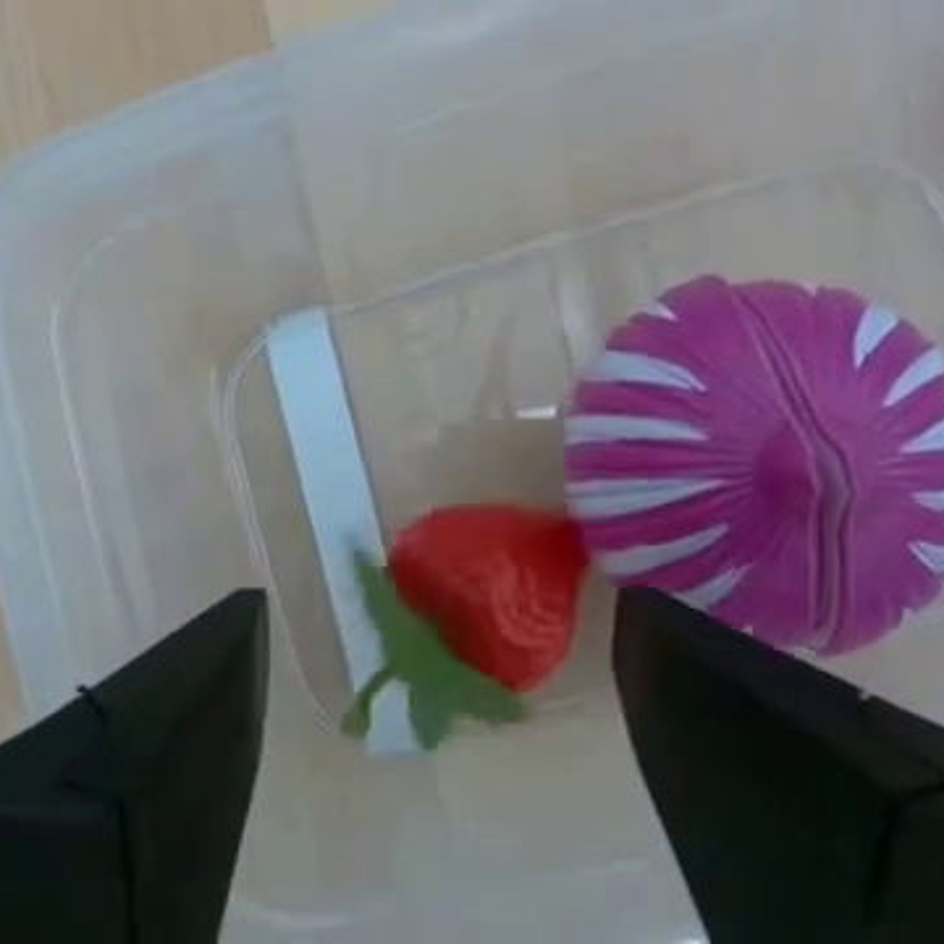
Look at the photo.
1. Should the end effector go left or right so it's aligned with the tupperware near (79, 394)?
Going by the photo, left.
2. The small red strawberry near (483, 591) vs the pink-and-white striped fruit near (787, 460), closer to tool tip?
My pick is the small red strawberry.
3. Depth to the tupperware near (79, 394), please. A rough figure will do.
Roughly 17 centimetres.
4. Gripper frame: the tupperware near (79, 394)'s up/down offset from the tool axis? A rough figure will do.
About 1 centimetre up.
